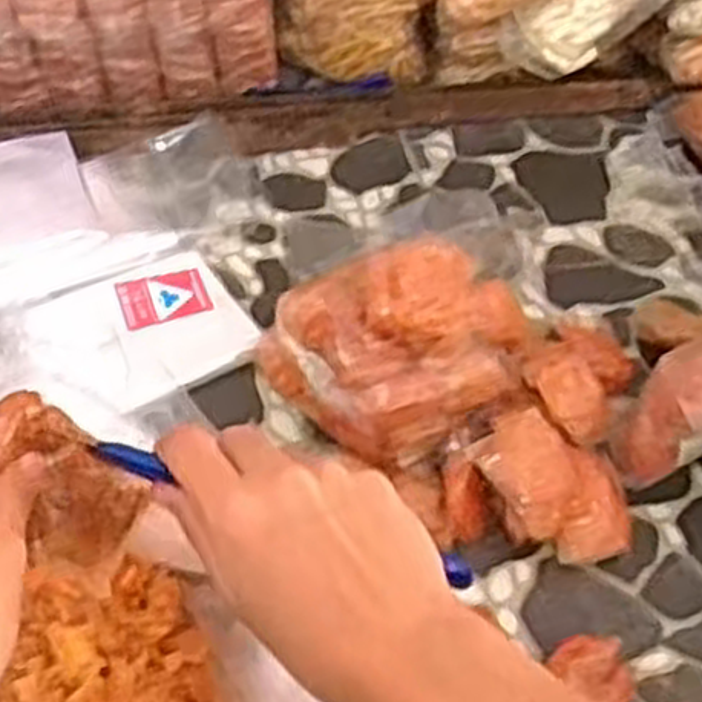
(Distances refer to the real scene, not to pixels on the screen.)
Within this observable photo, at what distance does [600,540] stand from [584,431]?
8.3 cm

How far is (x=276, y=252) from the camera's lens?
40.58 inches

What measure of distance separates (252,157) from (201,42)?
0.118 m

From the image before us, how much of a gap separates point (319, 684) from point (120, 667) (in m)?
0.361

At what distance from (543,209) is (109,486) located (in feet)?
2.403

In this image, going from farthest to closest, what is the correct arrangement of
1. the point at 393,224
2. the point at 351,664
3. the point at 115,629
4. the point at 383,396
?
the point at 393,224, the point at 383,396, the point at 115,629, the point at 351,664

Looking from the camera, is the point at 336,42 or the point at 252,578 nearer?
the point at 252,578

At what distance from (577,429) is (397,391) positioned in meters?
0.149

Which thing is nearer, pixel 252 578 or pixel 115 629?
pixel 252 578

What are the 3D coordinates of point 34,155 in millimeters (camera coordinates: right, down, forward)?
(-281, -173, 1007)

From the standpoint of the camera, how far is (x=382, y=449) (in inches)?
34.96

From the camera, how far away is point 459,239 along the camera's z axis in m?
0.908

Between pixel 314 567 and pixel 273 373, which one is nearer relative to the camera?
pixel 314 567

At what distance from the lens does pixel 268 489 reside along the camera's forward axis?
1.286 ft

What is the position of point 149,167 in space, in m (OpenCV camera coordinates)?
(-0.186, -0.169, 1.059)

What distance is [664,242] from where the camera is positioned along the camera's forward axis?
108.8 cm

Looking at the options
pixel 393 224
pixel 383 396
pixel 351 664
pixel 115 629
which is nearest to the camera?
pixel 351 664

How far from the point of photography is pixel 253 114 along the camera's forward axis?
109.3 cm

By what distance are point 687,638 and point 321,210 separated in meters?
0.466

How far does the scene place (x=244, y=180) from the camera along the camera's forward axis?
107.7cm

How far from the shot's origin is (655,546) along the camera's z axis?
0.889 metres

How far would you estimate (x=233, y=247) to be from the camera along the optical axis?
1.026 metres

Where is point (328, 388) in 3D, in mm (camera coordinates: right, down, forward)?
(-18, 27, 875)
